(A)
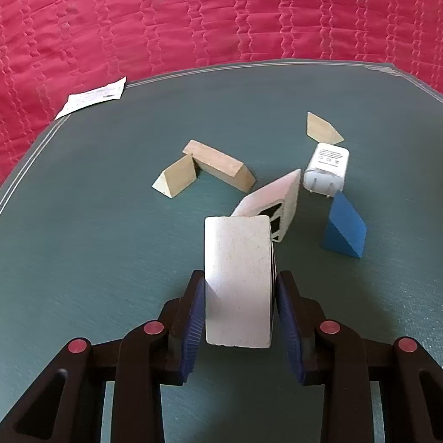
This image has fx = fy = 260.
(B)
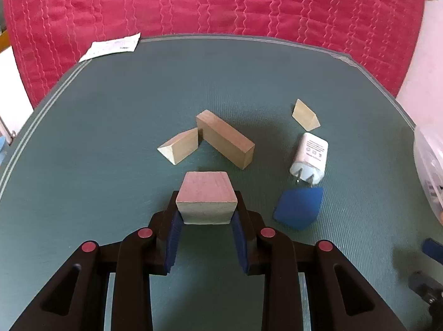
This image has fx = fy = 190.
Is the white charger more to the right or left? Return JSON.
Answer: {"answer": "right"}
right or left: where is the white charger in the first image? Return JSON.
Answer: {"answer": "right"}
